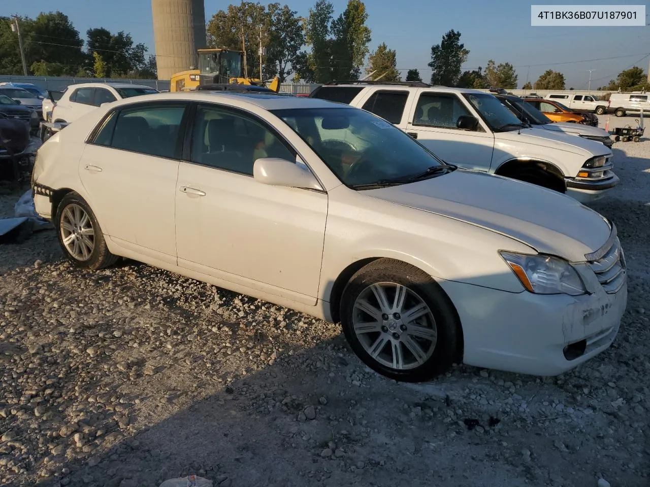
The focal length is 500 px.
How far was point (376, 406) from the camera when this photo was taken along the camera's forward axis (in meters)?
2.92

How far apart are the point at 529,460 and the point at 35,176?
5.02 m

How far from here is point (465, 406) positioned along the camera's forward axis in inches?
116

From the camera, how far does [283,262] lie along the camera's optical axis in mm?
3414

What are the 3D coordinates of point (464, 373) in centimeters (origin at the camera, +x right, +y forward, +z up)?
(92, 327, -86)

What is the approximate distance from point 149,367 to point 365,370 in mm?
1428

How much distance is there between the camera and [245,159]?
3648 mm

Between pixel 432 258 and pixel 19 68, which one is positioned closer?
pixel 432 258

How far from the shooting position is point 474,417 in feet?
9.36

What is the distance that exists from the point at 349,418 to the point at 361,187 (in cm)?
146

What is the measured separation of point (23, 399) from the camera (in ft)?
9.50

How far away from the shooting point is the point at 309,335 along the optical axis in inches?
147

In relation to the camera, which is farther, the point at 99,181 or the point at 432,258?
the point at 99,181

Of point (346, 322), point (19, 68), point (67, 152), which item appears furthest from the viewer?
point (19, 68)

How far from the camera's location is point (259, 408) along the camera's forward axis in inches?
113

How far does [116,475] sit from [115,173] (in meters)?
2.66

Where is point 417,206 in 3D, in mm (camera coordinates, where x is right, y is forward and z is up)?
(573, 3088, 232)

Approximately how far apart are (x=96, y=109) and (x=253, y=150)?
205cm

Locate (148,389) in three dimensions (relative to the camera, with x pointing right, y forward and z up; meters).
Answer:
(-1.08, 3.04, -0.89)

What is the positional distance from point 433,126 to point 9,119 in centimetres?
672

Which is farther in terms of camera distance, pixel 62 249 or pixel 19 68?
pixel 19 68

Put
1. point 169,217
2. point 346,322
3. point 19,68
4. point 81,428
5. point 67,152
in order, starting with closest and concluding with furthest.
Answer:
point 81,428
point 346,322
point 169,217
point 67,152
point 19,68

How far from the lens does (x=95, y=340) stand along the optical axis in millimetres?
3605
